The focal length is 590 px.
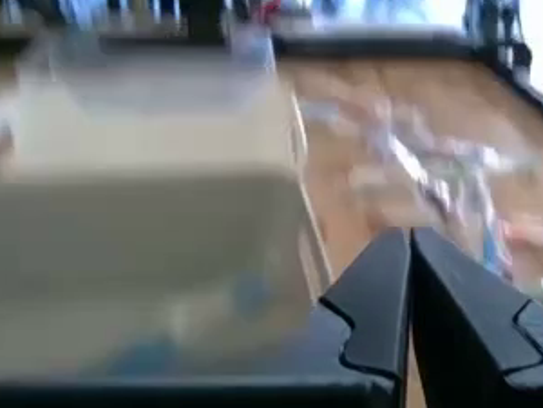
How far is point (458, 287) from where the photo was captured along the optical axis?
79mm

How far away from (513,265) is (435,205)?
0.250 feet

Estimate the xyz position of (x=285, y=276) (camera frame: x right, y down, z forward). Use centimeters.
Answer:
(1.0, 4.2, 35.4)

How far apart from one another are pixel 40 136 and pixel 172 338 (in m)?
0.200

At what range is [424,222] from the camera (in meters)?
0.430

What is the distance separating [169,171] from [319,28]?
0.547 m

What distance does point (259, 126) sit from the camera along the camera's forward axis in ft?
1.522

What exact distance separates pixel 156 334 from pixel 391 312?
28.5cm

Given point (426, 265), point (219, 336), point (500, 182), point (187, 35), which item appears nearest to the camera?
point (426, 265)

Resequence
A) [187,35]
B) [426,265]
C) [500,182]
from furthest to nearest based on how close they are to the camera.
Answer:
[187,35]
[500,182]
[426,265]

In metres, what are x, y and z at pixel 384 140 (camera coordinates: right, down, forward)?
(0.106, -0.059, 0.542)

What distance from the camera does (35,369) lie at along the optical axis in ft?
1.070

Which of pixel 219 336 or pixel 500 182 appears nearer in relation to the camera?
pixel 219 336

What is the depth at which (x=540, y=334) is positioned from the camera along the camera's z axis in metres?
0.065

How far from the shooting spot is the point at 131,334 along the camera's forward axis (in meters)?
0.345

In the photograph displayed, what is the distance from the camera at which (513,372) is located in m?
0.059

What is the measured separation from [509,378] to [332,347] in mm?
19

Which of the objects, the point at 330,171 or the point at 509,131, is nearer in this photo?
the point at 330,171

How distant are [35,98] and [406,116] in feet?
1.109

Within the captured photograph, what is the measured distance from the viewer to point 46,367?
0.327 m

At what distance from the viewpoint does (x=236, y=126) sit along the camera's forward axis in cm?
46.9

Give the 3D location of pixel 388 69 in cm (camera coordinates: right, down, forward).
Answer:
(14.9, -17.0, 72.9)

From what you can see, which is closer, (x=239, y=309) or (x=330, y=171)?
(x=239, y=309)
